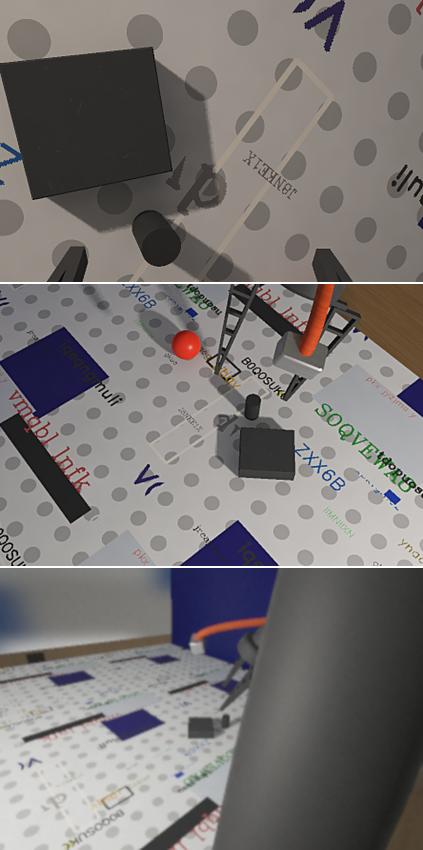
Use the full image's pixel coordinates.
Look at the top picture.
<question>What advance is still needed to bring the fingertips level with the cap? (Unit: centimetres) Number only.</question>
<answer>3.4</answer>
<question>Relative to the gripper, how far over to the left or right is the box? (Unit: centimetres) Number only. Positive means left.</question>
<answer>+5.0</answer>
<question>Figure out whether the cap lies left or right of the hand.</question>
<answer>left</answer>
